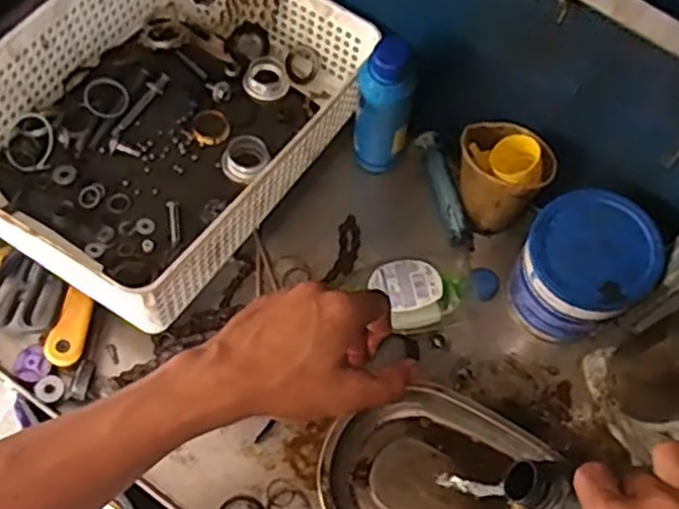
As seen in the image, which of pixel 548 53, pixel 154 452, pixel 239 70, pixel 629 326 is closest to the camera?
pixel 154 452

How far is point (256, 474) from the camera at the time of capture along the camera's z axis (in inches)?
22.56

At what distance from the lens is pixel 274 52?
27.77 inches

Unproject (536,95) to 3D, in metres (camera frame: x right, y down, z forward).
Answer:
(0.162, -0.128, 0.606)

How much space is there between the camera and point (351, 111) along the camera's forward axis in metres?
0.671

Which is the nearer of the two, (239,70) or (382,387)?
(382,387)

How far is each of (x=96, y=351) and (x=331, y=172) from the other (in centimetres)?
27.5

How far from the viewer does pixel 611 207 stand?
589 mm

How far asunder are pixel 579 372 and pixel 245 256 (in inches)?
12.52

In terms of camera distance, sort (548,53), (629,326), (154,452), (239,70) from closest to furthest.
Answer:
(154,452)
(548,53)
(629,326)
(239,70)

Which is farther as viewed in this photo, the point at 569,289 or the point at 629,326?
the point at 629,326

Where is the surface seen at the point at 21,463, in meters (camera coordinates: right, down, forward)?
(-0.170, 0.113, 0.372)

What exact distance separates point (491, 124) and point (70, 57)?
38.1 cm

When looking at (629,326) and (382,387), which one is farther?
(629,326)

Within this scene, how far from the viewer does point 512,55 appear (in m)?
0.585

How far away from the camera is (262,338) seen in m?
0.428

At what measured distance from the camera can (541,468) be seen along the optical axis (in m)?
0.471

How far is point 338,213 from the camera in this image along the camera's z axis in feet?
2.257

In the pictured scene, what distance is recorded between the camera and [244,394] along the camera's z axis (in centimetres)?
40.9

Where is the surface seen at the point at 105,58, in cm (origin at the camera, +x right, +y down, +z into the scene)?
(-22.1, -18.2, 70.0)

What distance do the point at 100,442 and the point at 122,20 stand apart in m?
0.458

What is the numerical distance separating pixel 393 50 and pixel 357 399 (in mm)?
290

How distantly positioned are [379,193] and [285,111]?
11.8 cm
